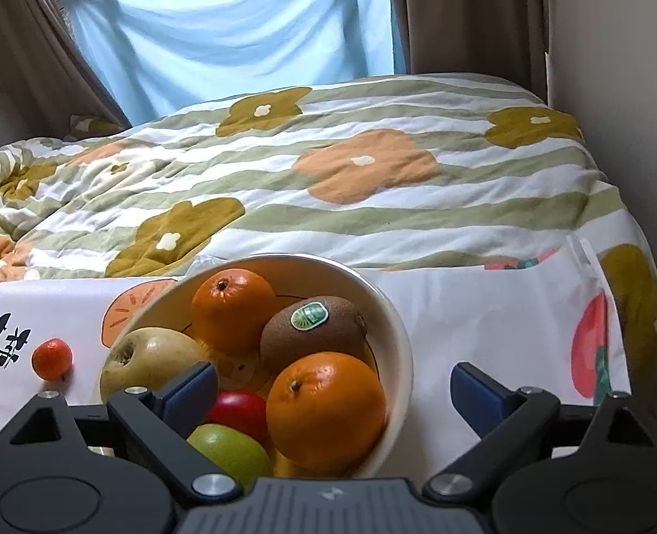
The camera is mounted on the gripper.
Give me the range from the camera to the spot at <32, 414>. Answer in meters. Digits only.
0.069
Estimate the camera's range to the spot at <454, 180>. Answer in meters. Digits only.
0.704
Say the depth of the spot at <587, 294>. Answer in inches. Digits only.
8.7
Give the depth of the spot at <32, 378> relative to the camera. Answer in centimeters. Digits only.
28.7
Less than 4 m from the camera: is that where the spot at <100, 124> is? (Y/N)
Y
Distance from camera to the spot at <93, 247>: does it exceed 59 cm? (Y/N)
Y
